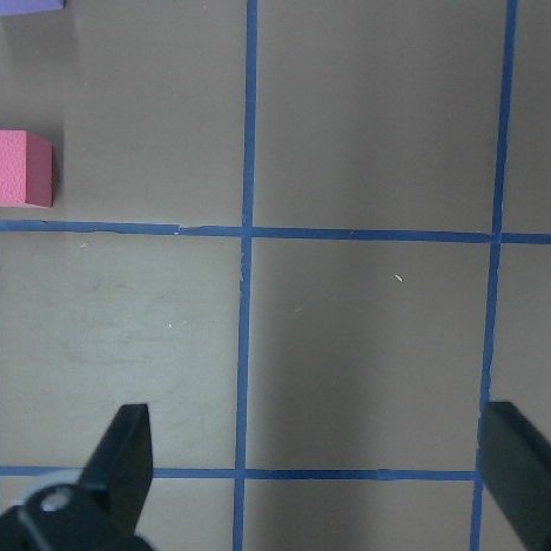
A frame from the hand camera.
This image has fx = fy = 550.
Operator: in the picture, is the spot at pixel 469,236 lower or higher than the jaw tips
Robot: higher
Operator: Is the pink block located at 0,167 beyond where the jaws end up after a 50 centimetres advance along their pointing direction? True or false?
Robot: false
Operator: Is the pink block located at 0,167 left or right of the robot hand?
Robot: left
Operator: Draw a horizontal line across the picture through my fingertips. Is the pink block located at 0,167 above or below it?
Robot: above
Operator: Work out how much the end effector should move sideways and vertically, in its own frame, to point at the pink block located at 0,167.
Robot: 24.3 centimetres left and 6.9 centimetres up
